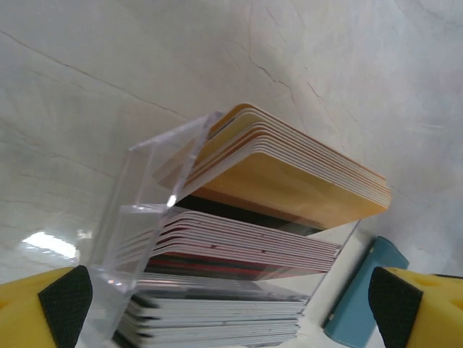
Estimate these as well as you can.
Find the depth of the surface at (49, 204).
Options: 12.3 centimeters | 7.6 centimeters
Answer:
12.3 centimeters
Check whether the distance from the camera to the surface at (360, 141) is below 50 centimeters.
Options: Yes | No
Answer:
Yes
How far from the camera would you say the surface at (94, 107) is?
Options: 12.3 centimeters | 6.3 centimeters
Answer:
12.3 centimeters
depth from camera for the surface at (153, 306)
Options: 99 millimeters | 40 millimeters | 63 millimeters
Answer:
99 millimeters
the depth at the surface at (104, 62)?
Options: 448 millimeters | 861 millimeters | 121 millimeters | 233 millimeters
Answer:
121 millimeters
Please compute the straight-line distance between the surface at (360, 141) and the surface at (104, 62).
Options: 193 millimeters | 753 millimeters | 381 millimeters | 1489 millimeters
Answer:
193 millimeters
